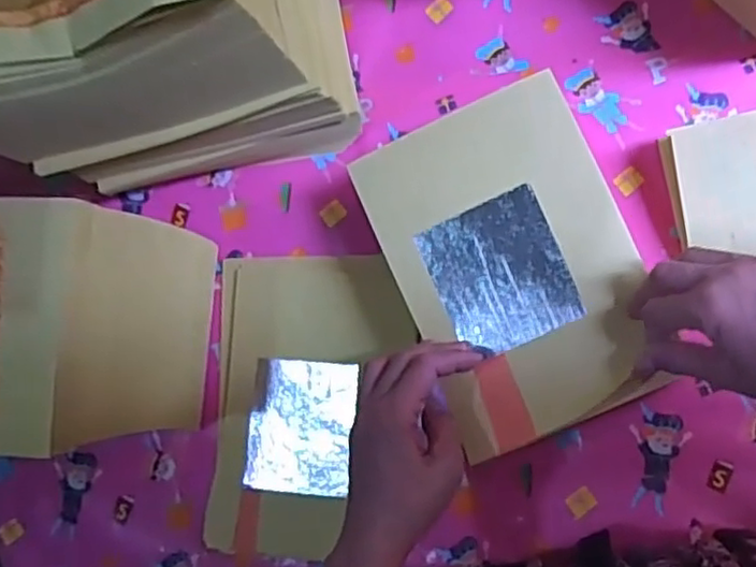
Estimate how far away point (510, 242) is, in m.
0.48
